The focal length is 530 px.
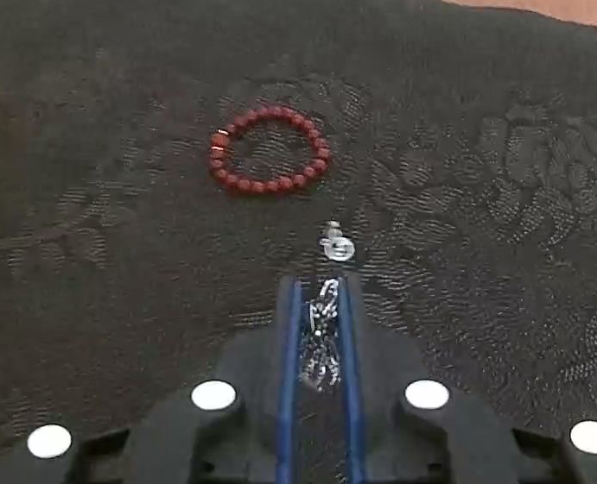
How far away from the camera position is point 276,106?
321 mm

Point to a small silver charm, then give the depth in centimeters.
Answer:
(337, 245), 27.6 centimeters

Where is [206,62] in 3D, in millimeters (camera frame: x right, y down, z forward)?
(-64, -122, 344)

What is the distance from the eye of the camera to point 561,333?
0.24m

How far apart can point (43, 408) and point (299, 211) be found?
6.92 inches

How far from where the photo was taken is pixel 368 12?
1.176 ft

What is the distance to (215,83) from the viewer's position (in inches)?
13.20

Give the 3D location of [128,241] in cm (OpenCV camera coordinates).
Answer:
(-9.5, 0.1, 28.6)

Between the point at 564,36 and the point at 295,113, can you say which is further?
the point at 564,36

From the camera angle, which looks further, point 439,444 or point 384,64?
point 384,64

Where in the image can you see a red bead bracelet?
[270,152]

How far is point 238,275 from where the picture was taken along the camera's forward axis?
27.3 cm

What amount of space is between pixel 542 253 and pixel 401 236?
0.256 feet

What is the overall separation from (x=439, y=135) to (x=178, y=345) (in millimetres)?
190

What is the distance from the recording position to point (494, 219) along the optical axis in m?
0.28

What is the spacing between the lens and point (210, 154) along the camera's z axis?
309mm

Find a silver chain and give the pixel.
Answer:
[322,342]

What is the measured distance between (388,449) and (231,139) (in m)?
0.26

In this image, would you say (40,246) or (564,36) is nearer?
(40,246)

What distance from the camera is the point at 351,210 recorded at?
285mm
